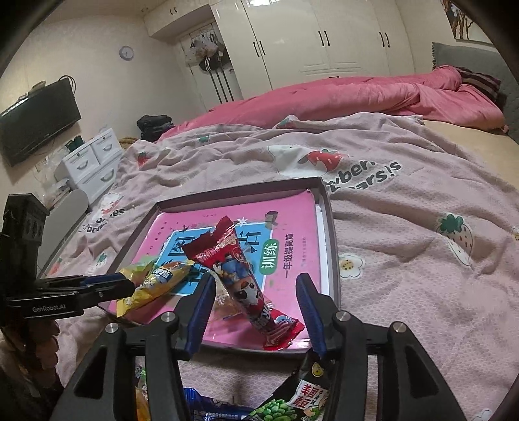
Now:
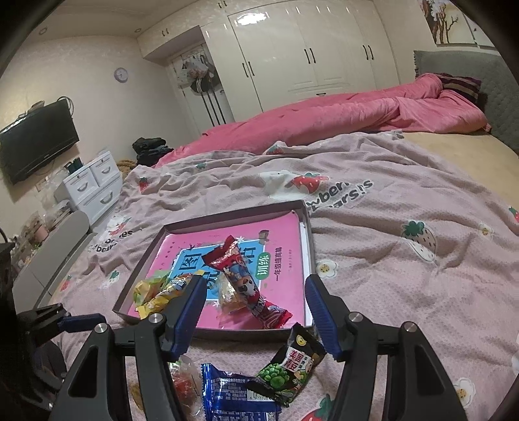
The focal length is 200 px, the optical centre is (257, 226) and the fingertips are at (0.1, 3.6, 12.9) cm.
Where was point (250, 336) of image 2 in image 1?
[248, 353]
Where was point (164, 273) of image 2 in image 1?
[150, 259]
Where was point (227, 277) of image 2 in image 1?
[218, 277]
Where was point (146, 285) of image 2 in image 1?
[128, 273]
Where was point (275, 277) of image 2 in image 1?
[284, 273]
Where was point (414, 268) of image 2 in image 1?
[451, 273]
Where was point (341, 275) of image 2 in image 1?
[367, 275]
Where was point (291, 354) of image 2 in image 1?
[302, 389]
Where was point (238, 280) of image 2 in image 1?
[234, 282]
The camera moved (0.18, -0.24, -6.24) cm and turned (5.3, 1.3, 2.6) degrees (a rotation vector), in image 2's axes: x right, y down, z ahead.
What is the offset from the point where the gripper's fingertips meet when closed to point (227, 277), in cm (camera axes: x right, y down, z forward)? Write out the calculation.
In image 1: (218, 277)
Lens distortion: small
Without the rotation = (218, 277) rotated by (-5.3, -1.3, -2.6) degrees = (215, 299)
Disparity in y = 299 - 277 = 22 px
Pixels from centre = 299 - 226 = 73 px
Depth = (focal length * move down - pixels from centre * move ahead) / disparity = (200 * (-0.24) - 73 * (-6.24)) / 22 = (-48 - (-455.52)) / 22 = 407.52 / 22 = 18.5 cm
Right of the camera = (x - centre x) * depth / focal length = (227 - 257) * 18.5 / 200 = -2.8 cm
Down from the camera = (y - centre y) * depth / focal length = (277 - 226) * 18.5 / 200 = 4.7 cm
From the fingertips = (right, down, depth) - fingertips = (-2.8, 4.7, 18.5) - (0.1, 3.6, 12.9) = (-2.9, 1.1, 5.6) cm
Would the fingertips close on that exact spot? no
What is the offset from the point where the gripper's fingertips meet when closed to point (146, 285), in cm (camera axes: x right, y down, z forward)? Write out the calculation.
In image 1: (128, 273)
Lens distortion: too large to triangulate
Depth by eye: about 27.6 cm
Right of the camera: about -17.9 cm
Down from the camera: about 9.5 cm
From the fingertips = (right, down, depth) - fingertips = (-17.9, 9.5, 27.6) - (0.1, 3.6, 12.9) = (-18.0, 5.9, 14.7) cm
Would the fingertips close on that exact spot? no
